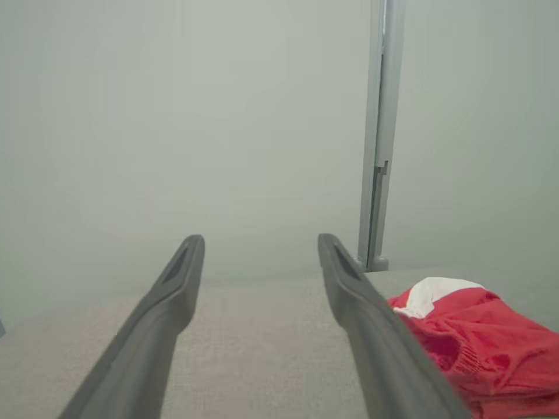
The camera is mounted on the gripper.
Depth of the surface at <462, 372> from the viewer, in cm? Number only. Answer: 21.4
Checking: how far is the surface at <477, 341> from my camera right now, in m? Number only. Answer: 0.248
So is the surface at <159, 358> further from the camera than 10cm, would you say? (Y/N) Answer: N
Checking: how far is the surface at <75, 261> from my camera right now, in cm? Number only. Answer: 60.6
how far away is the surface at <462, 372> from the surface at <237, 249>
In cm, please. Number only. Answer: 51.7
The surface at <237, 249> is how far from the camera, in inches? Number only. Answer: 26.6
